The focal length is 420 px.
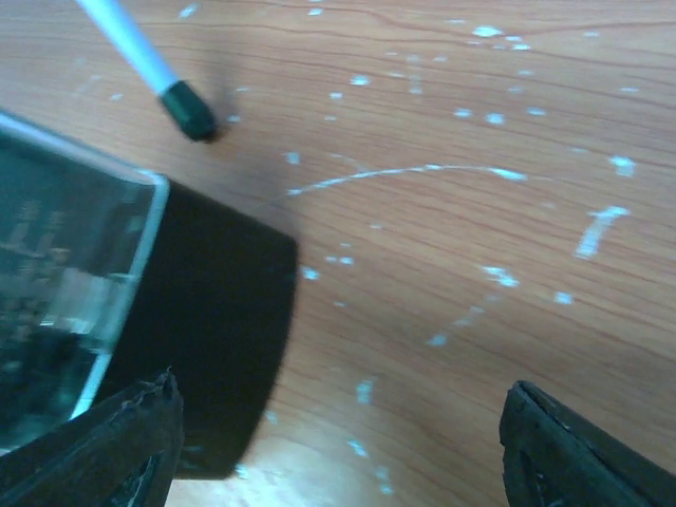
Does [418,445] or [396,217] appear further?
[396,217]

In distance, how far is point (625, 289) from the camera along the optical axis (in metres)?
0.12

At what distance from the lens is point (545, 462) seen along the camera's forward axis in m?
0.08

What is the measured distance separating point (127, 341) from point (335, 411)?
7.1 centimetres

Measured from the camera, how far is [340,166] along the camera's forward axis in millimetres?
174

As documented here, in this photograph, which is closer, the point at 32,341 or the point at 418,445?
the point at 32,341

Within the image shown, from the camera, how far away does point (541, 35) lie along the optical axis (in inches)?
6.31

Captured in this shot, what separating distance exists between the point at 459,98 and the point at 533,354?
0.10 m

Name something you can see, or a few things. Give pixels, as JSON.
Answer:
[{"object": "clear cover", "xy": [63, 280]}]

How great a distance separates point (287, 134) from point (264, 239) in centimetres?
6.6

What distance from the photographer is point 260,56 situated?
219 millimetres

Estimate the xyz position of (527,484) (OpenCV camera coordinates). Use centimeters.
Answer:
(3.8, 4.7, 8.2)

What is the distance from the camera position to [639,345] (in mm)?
114

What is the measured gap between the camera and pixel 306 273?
6.40 inches

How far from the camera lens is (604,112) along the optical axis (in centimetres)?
14.0

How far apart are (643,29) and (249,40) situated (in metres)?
0.18

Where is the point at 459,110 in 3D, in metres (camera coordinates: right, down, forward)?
(0.048, -0.056, 0.162)
